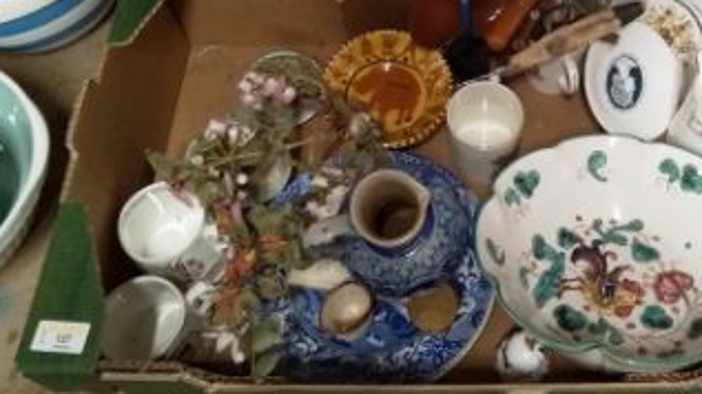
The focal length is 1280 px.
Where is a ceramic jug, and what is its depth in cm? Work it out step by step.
Location: (395, 233)
Endpoints: (304, 233), (468, 233)
Size in pixels = 468 - 304 = 164 px
True size ~ 12.5 cm
Depth = focal length * true size / size in pixels = 1280 * 12.5 / 164 = 97.6 cm
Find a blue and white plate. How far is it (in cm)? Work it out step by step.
Location: (390, 317)
Endpoints: (317, 381), (477, 209)
Size in pixels = sqrt((477 - 317)**2 + (381 - 209)**2) = 235 px
True size ~ 18.1 cm
Depth = focal length * true size / size in pixels = 1280 * 18.1 / 235 = 98.6 cm
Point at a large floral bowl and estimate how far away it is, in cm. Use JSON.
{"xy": [627, 253], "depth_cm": 102.4}
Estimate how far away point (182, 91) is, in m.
1.133
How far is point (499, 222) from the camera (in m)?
1.015
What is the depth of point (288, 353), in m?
0.980
